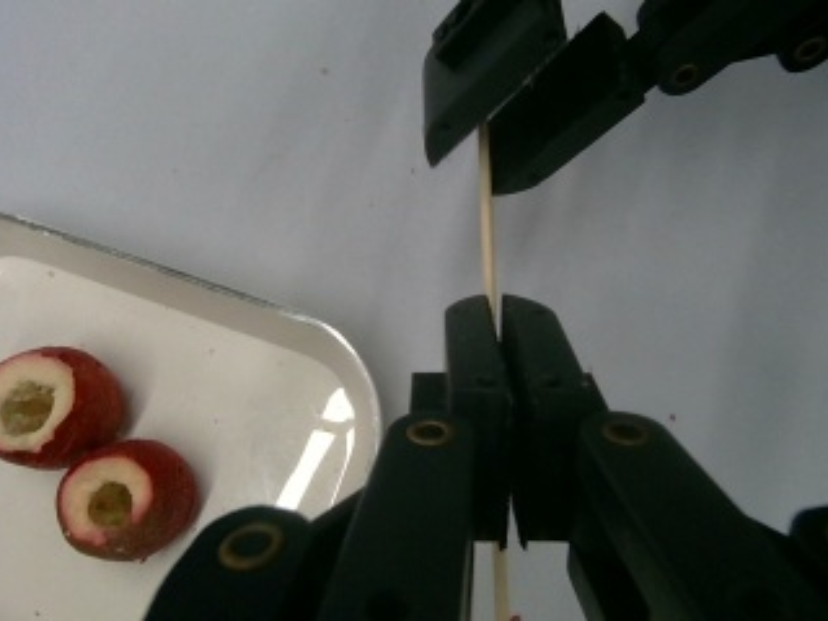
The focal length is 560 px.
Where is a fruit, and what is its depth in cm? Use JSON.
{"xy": [50, 404], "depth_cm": 14.2}
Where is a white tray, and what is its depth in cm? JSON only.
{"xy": [249, 384], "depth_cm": 15.6}
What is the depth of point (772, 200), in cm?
16.5
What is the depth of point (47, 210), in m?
0.174
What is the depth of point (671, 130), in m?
0.172
